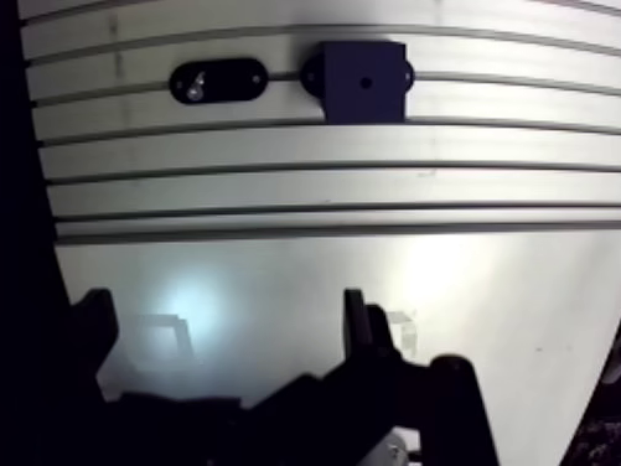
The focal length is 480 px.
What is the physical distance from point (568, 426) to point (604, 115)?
53.1cm

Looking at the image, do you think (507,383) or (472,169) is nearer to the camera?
(472,169)

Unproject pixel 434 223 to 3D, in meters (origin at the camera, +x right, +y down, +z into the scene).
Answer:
(0.146, -0.011, 0.550)

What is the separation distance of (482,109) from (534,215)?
0.15 metres

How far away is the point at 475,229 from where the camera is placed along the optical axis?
0.55 metres

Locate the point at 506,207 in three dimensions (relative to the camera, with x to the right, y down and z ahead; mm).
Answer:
(238, -32, 544)

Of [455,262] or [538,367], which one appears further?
[538,367]

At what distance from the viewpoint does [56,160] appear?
0.51 m

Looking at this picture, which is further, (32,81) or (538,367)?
(538,367)

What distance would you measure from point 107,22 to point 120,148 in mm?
145

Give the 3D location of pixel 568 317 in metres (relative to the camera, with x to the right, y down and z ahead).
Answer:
(0.366, 0.119, 0.596)

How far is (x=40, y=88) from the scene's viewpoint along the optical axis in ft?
1.55

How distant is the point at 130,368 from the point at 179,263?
197 millimetres

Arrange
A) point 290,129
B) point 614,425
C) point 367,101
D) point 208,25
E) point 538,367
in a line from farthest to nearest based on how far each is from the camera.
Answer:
point 614,425 → point 538,367 → point 290,129 → point 208,25 → point 367,101

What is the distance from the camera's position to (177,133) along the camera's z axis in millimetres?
503

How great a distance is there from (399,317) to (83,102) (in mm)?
463

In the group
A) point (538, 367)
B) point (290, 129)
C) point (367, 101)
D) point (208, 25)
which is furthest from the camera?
point (538, 367)

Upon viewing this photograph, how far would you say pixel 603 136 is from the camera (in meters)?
0.50

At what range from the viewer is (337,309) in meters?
0.58

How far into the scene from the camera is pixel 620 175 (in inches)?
20.54

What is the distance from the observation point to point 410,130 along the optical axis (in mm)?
504

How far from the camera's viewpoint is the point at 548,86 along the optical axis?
0.48 m

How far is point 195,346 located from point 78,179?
0.26 metres
